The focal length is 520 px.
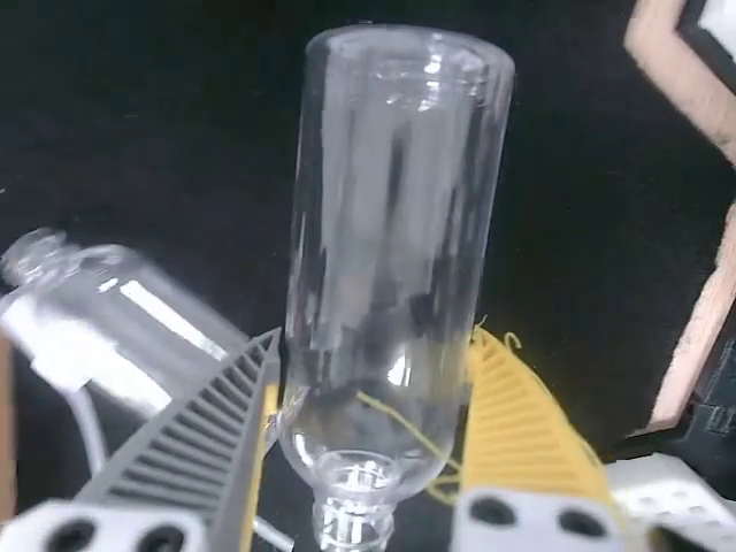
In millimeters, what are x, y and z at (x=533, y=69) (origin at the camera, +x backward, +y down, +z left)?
(-171, -65, -58)

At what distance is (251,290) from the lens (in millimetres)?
210

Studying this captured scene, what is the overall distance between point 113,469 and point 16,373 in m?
0.16

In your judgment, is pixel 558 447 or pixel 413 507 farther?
pixel 413 507

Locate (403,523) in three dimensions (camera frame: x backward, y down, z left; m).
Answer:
(-0.222, 0.108, -0.020)

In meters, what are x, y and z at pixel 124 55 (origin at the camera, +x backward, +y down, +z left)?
(-0.195, -0.079, 0.085)

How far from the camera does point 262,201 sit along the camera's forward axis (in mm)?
201

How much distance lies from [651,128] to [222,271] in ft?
0.53

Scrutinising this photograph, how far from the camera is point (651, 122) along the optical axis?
0.552ft

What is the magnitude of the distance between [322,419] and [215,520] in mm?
45

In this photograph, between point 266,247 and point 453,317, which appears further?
point 266,247

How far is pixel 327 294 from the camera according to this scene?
134mm

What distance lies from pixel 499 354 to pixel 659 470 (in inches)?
3.94

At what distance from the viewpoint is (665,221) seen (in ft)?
0.58

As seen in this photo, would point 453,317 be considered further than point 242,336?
No

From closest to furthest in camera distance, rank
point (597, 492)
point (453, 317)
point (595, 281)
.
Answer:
point (597, 492) → point (453, 317) → point (595, 281)

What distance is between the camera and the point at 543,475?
0.10 meters

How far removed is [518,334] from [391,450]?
81 millimetres

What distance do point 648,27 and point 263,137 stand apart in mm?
131

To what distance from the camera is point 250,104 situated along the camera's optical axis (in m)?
0.19

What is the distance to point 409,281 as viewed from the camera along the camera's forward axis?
0.424 feet

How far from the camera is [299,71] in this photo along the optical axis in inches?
7.30

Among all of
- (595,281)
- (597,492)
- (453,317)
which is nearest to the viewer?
(597,492)
